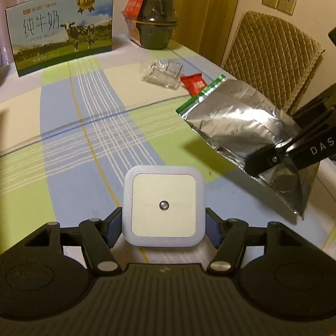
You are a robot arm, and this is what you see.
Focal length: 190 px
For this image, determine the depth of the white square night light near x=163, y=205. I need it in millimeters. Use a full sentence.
From the viewpoint of this photo, the white square night light near x=163, y=205 is 126 mm away.
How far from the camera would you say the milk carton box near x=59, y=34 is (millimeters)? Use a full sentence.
In this image, the depth of the milk carton box near x=59, y=34 is roughly 331 mm.
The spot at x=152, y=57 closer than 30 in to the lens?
Yes.
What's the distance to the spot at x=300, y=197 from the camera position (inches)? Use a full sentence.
The distance between the lens and the spot at x=300, y=197 is 6.7 in.
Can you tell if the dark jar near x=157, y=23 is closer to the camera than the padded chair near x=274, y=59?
Yes.
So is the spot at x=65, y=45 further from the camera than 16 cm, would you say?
Yes.
